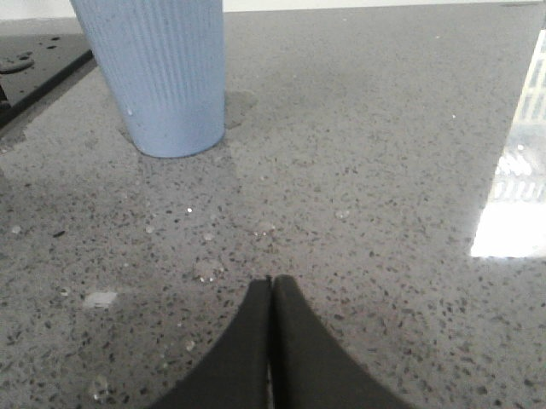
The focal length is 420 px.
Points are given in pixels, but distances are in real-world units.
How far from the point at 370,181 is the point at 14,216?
185mm

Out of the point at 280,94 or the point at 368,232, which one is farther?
the point at 280,94

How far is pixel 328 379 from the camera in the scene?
0.214ft

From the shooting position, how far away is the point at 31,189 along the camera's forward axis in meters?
0.232

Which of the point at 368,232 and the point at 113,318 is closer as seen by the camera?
the point at 113,318

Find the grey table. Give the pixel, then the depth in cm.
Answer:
(384, 170), 23.6 cm

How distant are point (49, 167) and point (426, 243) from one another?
0.212m

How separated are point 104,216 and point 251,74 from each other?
19.5 cm

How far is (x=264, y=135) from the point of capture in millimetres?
271

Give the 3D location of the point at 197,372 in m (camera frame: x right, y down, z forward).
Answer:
(-0.011, 0.028, 0.067)

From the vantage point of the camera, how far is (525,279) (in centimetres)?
17.3

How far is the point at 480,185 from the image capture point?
0.223 m

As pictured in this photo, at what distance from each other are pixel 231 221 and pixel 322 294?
0.060 m

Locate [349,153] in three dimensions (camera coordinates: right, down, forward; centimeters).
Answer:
(4.7, -2.4, 25.0)

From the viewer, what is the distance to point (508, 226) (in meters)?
0.197

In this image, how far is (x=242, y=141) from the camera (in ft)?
0.871

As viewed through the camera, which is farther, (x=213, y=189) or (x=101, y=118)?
(x=101, y=118)

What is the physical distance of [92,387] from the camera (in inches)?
5.56
